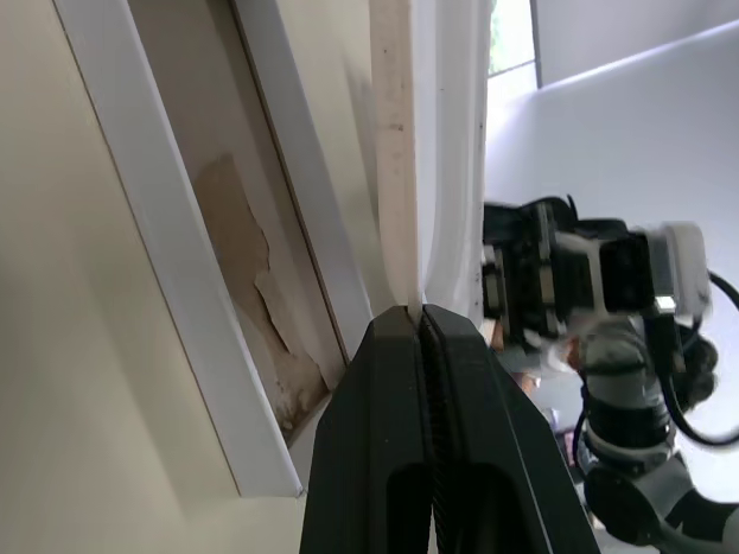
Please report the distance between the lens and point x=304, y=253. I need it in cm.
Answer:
Around 22.5 centimeters
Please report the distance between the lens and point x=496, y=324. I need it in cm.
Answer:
Around 30.2 centimeters
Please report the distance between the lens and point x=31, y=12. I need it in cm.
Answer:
Around 12.0 centimeters
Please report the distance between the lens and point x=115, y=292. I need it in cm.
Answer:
Around 12.5 centimeters
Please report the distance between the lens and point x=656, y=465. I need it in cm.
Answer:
Around 35.9 centimeters
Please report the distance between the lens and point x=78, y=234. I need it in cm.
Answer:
Around 11.9 centimeters
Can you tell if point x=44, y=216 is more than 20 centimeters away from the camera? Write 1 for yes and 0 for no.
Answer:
0
